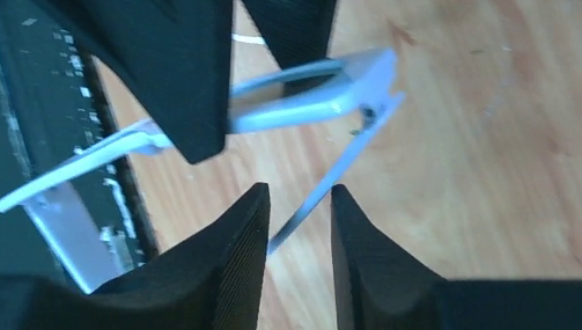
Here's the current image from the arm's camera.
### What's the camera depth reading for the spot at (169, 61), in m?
0.104

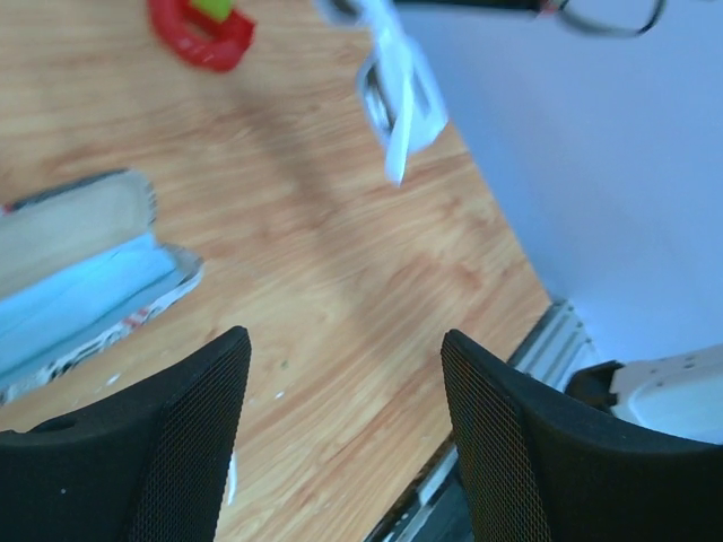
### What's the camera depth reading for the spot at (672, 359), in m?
0.422

